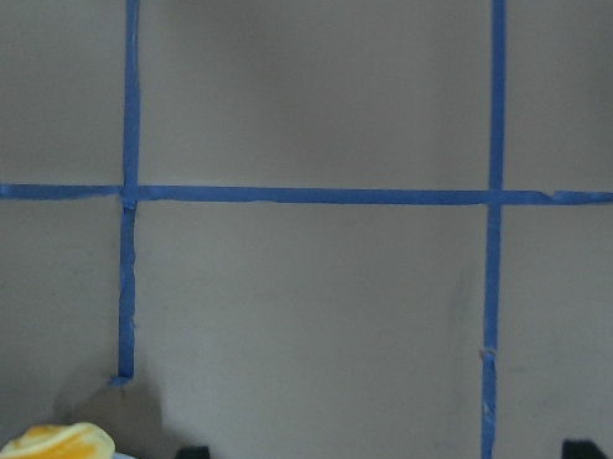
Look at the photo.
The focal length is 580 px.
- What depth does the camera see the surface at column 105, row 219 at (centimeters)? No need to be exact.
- The depth is 38 cm.
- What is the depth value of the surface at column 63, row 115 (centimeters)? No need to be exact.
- 38 cm from the camera.
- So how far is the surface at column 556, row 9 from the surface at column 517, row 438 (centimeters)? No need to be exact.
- 30 cm
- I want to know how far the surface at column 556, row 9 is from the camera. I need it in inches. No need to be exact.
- Maybe 15 in.
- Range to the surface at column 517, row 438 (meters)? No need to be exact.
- Estimated at 0.39 m.
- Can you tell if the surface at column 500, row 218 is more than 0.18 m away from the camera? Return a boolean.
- true
